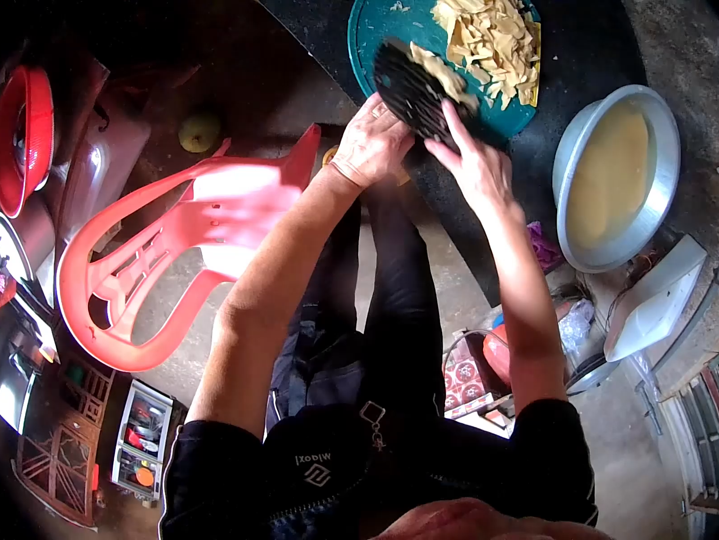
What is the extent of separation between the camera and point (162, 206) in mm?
985

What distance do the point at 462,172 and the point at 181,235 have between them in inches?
28.26

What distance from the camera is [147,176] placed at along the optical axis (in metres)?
0.97

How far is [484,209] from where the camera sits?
31.2 centimetres

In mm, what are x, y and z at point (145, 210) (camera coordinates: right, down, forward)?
(-1035, -278, 1008)

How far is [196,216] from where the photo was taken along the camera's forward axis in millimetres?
661

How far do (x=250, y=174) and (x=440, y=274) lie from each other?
3.695 feet

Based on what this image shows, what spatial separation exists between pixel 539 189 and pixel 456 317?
1.34 meters

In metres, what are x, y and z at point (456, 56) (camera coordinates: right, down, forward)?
(0.119, -0.275, 0.260)

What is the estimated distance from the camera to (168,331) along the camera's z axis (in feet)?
1.88

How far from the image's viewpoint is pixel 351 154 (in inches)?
12.64

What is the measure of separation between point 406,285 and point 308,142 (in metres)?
0.51

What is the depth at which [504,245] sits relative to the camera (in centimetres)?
31.1

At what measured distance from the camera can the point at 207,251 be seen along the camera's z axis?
2.450ft

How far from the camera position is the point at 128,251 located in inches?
18.86

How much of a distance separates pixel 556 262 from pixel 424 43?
48.7 centimetres

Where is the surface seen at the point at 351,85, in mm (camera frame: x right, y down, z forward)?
(-14, -230, 289)
